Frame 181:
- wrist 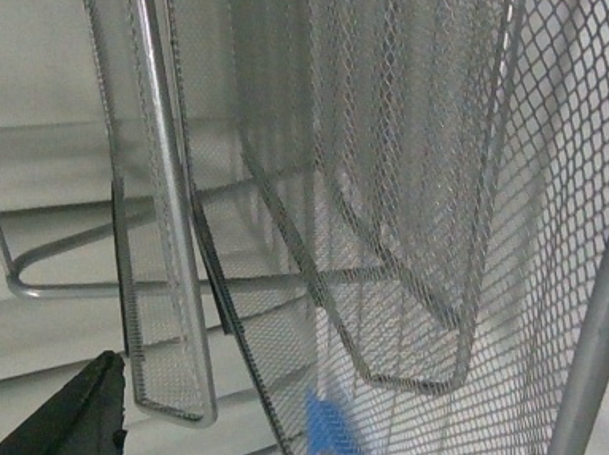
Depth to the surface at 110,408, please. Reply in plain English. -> From the viewpoint of this photo, the surface at 110,408 is 3.7 inches away.
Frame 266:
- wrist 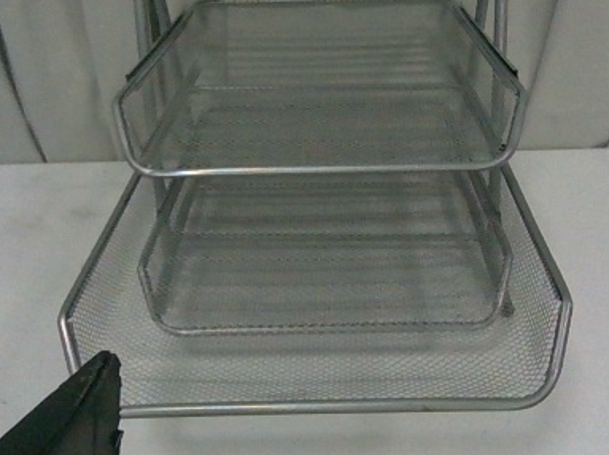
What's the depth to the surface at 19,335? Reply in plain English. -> The surface at 19,335 is at a depth of 20.2 inches.
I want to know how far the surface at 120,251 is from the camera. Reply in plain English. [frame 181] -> The distance between the lens and the surface at 120,251 is 16.6 inches.
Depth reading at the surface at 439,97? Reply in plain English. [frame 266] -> From where the picture was taken, the surface at 439,97 is about 27.3 inches away.
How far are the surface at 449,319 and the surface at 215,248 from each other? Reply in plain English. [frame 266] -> The direct distance between the surface at 449,319 and the surface at 215,248 works out to 8.9 inches.
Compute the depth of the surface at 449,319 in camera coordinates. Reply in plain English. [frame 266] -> Measured from the camera, the surface at 449,319 is 20.1 inches away.
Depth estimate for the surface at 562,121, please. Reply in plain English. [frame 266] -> Measured from the camera, the surface at 562,121 is 28.6 inches away.
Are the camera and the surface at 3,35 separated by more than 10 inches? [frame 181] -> yes
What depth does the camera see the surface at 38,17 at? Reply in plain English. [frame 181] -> The z-distance from the camera to the surface at 38,17 is 18.4 inches.
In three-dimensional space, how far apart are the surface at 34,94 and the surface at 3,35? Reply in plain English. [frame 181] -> distance from the surface at 34,94 to the surface at 3,35 is roughly 2.0 inches
